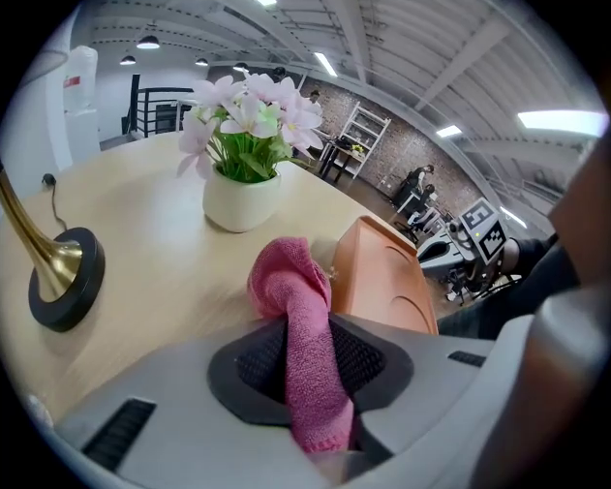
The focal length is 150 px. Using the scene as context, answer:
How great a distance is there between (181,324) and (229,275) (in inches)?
3.01

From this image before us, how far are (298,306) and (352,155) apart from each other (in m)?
2.93

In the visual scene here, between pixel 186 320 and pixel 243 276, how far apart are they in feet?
0.27

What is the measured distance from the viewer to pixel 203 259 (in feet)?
0.54

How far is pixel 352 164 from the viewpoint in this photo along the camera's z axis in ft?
13.14

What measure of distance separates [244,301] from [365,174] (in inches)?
201.05

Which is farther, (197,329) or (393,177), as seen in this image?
(393,177)

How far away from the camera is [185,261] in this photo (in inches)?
5.91

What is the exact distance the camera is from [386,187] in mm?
4206

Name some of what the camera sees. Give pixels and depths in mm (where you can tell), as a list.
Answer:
- tray (381,279)
- cloth (304,325): 87 mm

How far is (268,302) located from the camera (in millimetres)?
105

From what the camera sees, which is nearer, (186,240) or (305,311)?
(305,311)

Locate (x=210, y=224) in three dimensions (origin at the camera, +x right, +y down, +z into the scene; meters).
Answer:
(-0.145, -0.031, 0.200)

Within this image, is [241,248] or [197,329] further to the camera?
[241,248]

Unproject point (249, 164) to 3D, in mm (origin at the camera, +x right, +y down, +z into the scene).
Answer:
(-56, -80, 130)

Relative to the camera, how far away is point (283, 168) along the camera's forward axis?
1.512ft

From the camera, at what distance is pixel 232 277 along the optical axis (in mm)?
167

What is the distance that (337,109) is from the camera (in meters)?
3.42
